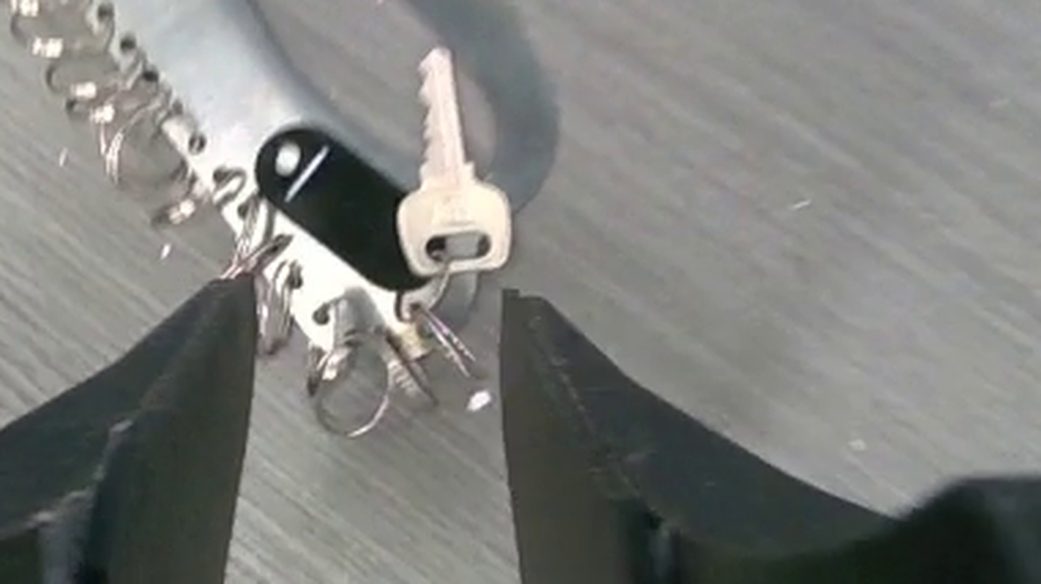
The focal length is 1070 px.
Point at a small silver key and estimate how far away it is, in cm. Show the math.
Position in the image: (452, 219)
Opposite edges: (453, 75), (453, 271)
Span in pixels = 271 - 75 = 196 px
Real span: about 4.5 cm
Distance from the camera = focal length * real span / span in pixels = 1070 * 4.5 / 196 = 24.6 cm
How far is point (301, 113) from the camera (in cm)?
25.1
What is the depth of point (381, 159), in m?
0.248
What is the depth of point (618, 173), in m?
0.241
